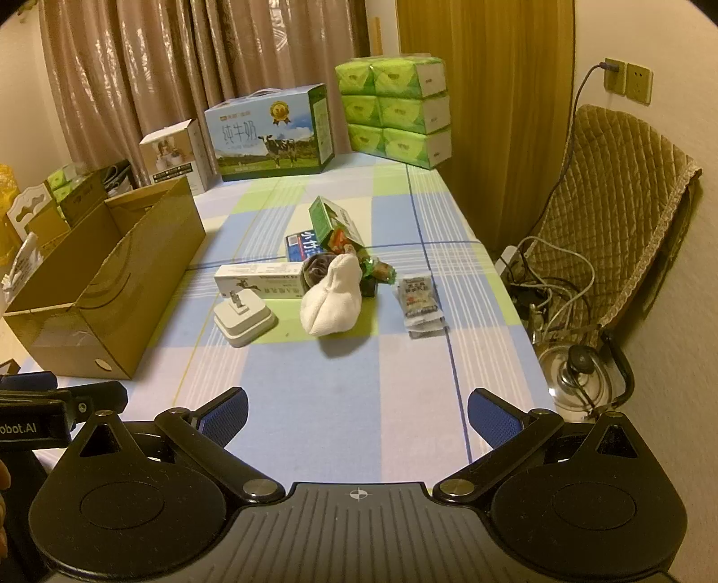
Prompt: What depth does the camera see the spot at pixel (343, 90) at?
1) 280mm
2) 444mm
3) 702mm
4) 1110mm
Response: 3

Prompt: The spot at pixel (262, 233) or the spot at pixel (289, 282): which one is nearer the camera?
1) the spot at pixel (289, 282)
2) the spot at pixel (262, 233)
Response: 1

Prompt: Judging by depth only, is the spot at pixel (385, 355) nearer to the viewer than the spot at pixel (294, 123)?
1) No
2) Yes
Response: 2

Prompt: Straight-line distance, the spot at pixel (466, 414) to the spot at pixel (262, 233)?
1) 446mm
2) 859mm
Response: 1

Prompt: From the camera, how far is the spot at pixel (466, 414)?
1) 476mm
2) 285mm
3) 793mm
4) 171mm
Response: 2

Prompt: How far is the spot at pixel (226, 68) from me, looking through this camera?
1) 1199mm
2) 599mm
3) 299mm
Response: 1

